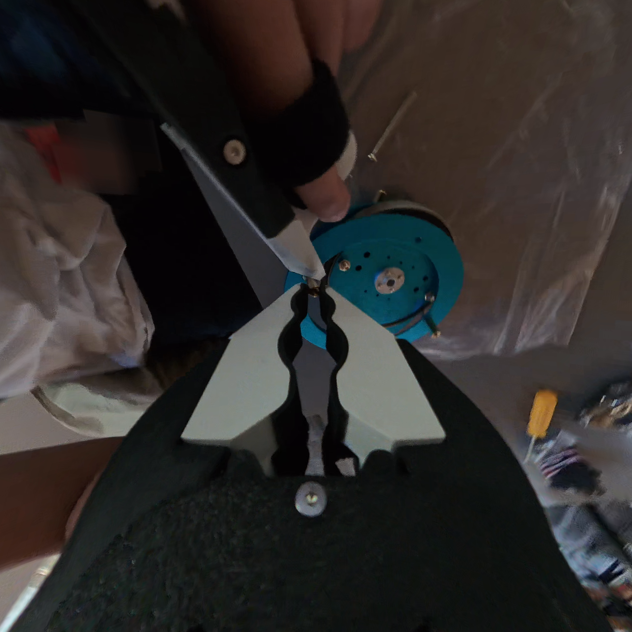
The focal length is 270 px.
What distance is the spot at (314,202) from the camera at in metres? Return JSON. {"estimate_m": 0.106}
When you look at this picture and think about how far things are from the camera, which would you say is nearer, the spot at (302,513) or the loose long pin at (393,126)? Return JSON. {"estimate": "spot at (302,513)"}
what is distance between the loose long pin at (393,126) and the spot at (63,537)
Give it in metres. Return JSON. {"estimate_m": 0.421}
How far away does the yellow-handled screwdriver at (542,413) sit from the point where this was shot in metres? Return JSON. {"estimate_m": 0.288}
